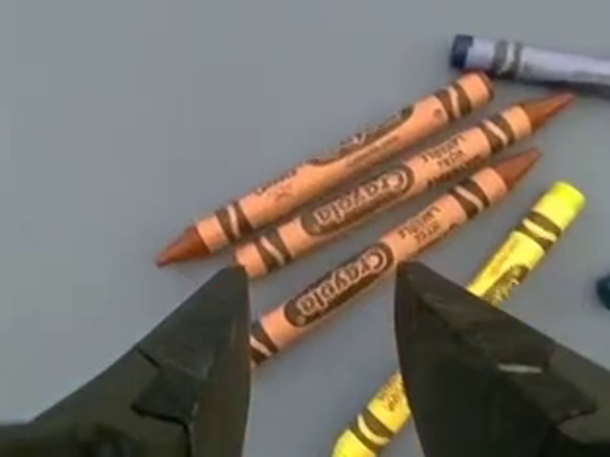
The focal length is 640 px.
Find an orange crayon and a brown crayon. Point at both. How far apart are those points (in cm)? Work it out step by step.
Orange crayon: pixel (432, 165), depth ~ 15.2 cm
Brown crayon: pixel (432, 112), depth ~ 15.4 cm
Offset in the image plane ~ 1.3 cm
Depth offset = 15.4 - 15.2 = 0.2 cm
Total distance = sqrt(offset in the image plane**2 + depth offset**2) = sqrt(1.3**2 + 0.2**2) = 1.3 cm
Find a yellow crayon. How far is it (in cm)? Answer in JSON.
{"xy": [381, 420], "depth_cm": 14.3}
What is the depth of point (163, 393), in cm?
6.5
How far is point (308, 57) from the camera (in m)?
0.165
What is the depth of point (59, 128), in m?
0.168
